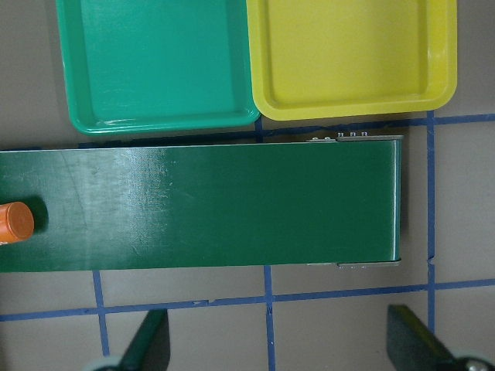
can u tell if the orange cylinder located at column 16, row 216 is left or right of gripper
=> Left
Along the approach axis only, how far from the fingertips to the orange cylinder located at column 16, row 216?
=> Roughly 25.5 centimeters
